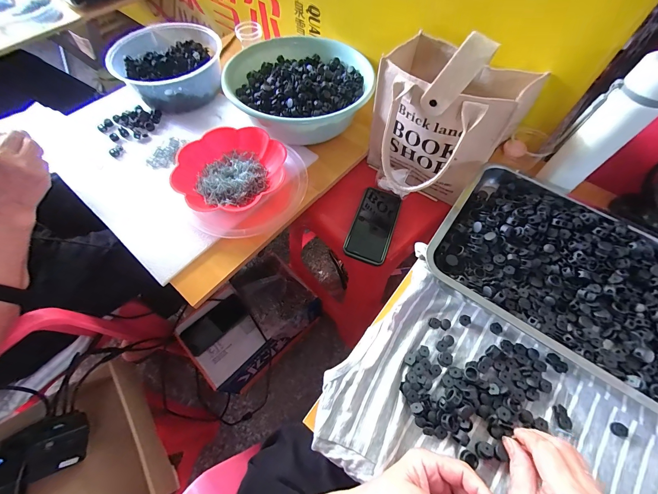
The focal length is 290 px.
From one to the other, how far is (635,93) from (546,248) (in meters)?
0.207

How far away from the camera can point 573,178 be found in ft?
1.492

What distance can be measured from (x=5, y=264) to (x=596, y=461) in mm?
784

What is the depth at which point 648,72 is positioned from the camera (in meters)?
0.335

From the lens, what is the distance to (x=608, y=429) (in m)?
0.328

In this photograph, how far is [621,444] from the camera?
1.051ft

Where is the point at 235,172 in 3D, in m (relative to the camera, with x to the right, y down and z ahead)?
(-0.174, -0.140, 0.535)

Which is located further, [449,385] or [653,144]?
[653,144]

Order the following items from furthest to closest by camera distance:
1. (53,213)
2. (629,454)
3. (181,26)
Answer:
(181,26) → (53,213) → (629,454)

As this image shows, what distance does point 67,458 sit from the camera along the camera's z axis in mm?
497

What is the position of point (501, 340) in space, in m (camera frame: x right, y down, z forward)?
(0.228, 0.123, 0.376)

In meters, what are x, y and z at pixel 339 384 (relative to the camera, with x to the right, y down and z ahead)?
(0.013, 0.167, 0.348)

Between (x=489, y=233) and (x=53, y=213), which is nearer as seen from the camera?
(x=489, y=233)

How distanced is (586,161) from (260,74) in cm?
61.0

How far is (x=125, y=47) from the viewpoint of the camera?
629mm

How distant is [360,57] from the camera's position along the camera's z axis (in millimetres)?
612

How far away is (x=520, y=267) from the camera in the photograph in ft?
1.330

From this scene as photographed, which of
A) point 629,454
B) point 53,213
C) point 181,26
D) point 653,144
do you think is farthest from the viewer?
point 181,26

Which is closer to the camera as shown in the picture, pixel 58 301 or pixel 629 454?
pixel 629 454

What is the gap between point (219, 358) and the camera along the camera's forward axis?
0.694 meters

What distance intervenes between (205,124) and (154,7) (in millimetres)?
833

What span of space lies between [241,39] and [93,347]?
77.9 centimetres

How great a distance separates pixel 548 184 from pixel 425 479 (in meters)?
0.475
